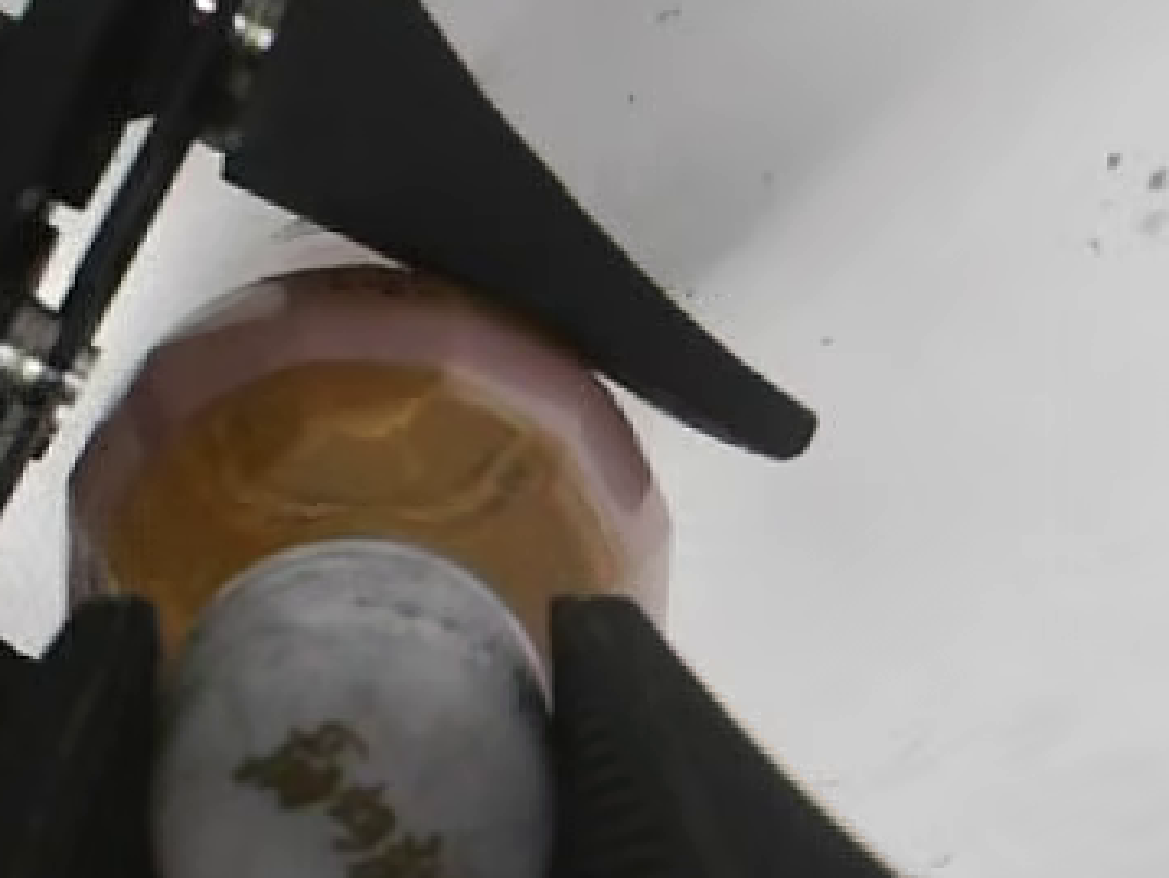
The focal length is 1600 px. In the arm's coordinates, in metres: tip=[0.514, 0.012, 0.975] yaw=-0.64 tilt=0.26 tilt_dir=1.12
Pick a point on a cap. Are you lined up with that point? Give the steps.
Cap: at (354, 798)
Going straight down, the gripper lands at: (361, 725)
Offset right in the picture ≈ 0.000 m
Offset up in the picture ≈ 0.001 m
Picture right, in the arm's axes = (cos(yaw), sin(yaw)) = (cos(-0.64), sin(-0.64)) = (0.802, -0.597)
Picture up, in the arm's axes = (-sin(yaw), cos(yaw)) = (0.597, 0.802)
Move = offset right × picture right + offset up × picture up = 0.000 × (0.802, -0.597) + 0.001 × (0.597, 0.802) = (0.001, 0.001) m
New position = tip + move = (0.514, 0.012) + (0.001, 0.001) = (0.515, 0.013) m
Length of the move = √(0.001² + 0.001²) = 0.001 m
Lined up (within 0.02 m)? 0.001 < 0.02, so yes
